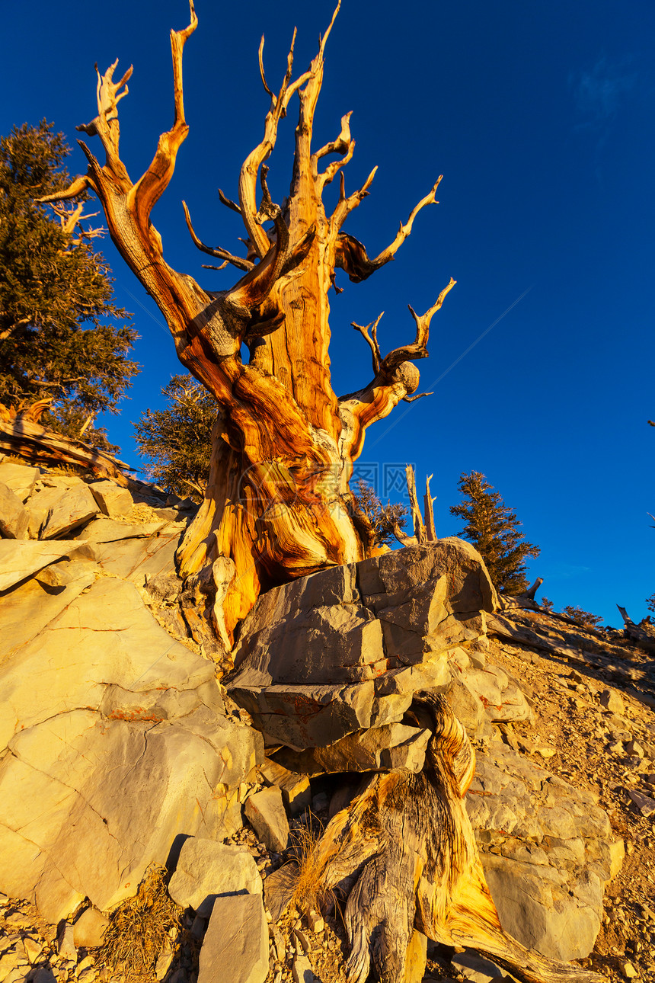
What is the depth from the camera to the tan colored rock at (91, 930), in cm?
256.8
